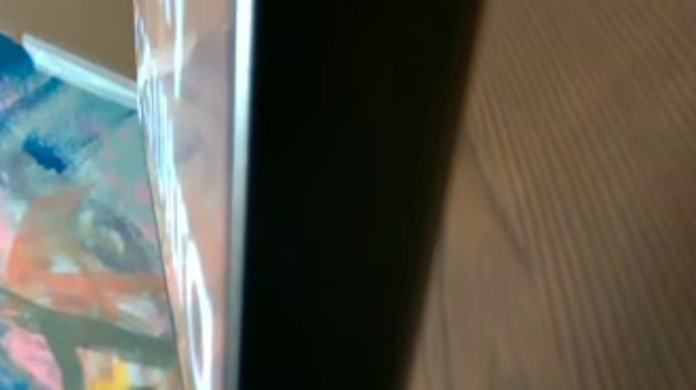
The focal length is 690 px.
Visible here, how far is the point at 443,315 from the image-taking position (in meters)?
0.412

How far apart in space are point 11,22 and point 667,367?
0.721 meters

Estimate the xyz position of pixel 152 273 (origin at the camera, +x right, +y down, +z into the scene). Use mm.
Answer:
(-291, 116, 987)

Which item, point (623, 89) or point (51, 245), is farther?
point (51, 245)

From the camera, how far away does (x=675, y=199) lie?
12.03 inches

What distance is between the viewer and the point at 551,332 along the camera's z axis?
1.091 ft

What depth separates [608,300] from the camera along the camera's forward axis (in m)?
0.311

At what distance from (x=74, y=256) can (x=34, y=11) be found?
383 mm

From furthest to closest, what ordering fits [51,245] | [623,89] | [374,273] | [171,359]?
[171,359] > [51,245] > [623,89] > [374,273]

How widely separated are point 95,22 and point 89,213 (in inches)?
11.50

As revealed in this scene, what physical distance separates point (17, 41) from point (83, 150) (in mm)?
162

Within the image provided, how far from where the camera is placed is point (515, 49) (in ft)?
1.545

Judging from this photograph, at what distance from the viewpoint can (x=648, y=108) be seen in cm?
34.2

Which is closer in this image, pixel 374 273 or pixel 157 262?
pixel 374 273

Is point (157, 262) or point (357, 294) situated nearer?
point (357, 294)

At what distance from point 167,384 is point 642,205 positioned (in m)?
1.006

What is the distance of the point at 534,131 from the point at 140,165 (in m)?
0.585

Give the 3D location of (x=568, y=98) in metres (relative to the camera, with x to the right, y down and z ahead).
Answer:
(0.117, -0.052, 0.401)

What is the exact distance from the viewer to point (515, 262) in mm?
377

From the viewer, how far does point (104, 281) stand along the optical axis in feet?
3.274

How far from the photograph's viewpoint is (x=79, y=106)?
806 millimetres

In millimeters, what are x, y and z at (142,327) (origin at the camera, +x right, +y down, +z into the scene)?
(-333, 216, 1066)

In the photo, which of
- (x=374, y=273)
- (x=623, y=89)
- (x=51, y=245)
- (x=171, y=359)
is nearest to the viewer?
(x=374, y=273)
